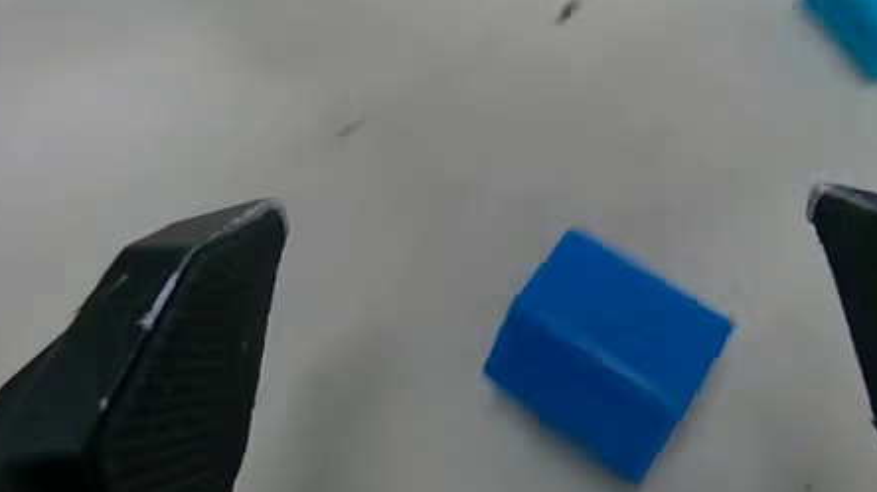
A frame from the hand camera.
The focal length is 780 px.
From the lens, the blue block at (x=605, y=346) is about 11.3 centimetres away.
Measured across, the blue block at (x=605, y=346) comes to 2.9 centimetres.
